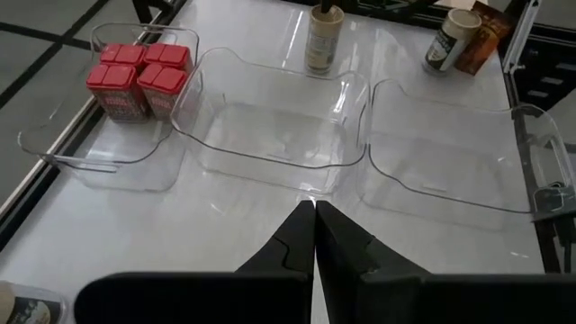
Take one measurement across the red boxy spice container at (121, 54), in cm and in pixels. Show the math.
True span ≈ 6.5 cm
Edge pixels: (101, 55), (143, 58)
Span in the image = sqrt((143 - 101)^2 + (58 - 55)^2) = 42 px
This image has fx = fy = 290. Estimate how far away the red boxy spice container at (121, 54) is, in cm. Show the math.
Distance from the camera = focal length * true span / span in the image = 290 * 6.5 / 42 = 44.9 cm
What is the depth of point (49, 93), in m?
1.657
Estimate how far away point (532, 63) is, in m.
0.680
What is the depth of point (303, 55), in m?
0.604
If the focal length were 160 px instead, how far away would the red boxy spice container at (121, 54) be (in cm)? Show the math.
Distance from the camera = focal length * true span / span in the image = 160 * 6.5 / 42 = 24.8 cm
